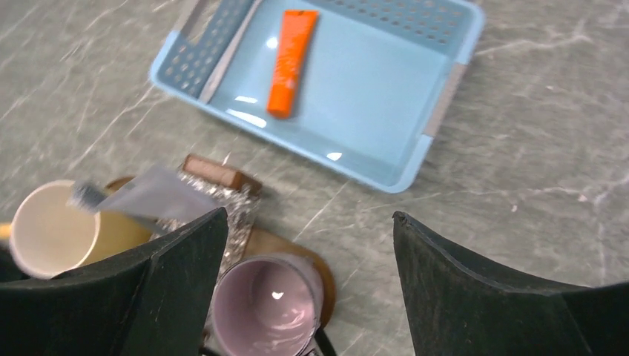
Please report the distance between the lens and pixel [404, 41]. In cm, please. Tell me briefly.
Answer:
Along the camera's viewing axis, pixel [404, 41] is 40.5 centimetres out.
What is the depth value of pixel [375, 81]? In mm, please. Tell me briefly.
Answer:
From the lens, pixel [375, 81] is about 400 millimetres away.
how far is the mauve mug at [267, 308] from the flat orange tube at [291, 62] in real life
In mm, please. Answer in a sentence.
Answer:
The direct distance between the flat orange tube at [291, 62] and the mauve mug at [267, 308] works out to 280 millimetres.
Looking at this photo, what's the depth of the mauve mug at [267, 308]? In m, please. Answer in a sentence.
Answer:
The range from the camera to the mauve mug at [267, 308] is 0.333 metres.
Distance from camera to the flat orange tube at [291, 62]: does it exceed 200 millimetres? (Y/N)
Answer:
Y.
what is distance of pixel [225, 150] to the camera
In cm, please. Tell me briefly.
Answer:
Pixel [225, 150] lies at roughly 40.6 centimetres from the camera.
